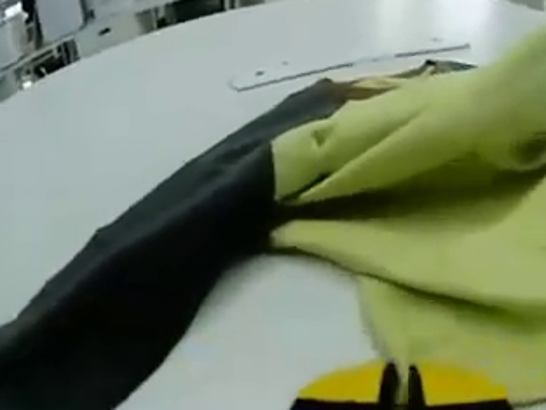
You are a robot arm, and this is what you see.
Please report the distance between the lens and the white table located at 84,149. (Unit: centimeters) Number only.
34.0
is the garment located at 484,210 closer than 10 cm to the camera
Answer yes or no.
no
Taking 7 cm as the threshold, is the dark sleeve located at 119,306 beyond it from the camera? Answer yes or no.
yes
